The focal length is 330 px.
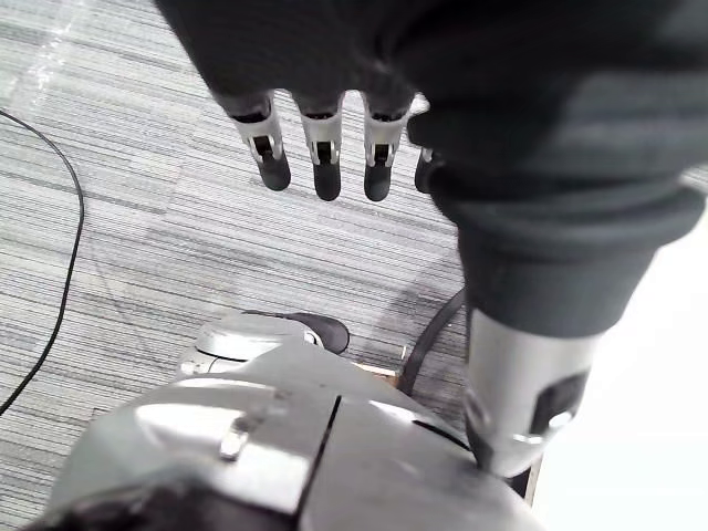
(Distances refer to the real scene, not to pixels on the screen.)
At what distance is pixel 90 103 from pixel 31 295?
14.32 inches

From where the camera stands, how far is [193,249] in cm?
60.2

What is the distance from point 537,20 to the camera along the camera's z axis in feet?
0.146

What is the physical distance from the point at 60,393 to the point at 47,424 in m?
0.052

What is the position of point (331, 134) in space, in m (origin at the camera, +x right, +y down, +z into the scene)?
(-0.015, -0.066, 0.155)

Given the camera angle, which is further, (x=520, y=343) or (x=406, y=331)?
(x=406, y=331)

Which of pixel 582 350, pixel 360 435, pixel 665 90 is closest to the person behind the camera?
pixel 665 90

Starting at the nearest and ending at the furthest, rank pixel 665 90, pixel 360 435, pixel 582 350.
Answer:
pixel 665 90 < pixel 582 350 < pixel 360 435

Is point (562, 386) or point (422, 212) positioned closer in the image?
point (562, 386)

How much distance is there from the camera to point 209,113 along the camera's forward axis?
64.7 centimetres

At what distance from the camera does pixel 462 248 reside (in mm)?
73

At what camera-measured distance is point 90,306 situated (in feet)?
1.871

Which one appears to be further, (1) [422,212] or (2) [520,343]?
(1) [422,212]

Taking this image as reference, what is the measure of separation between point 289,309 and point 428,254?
28.4 centimetres

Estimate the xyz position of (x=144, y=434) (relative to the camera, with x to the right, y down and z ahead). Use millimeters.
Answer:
(-55, 40, 84)

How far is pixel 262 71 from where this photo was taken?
79 millimetres

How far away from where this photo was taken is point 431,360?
618 millimetres

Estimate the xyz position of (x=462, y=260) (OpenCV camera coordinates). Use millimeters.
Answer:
(23, -3, 75)

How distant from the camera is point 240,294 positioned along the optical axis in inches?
23.56

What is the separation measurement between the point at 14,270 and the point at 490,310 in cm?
79.1

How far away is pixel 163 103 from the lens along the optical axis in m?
0.639

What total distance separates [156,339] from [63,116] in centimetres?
44.8

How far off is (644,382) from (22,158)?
0.940 m
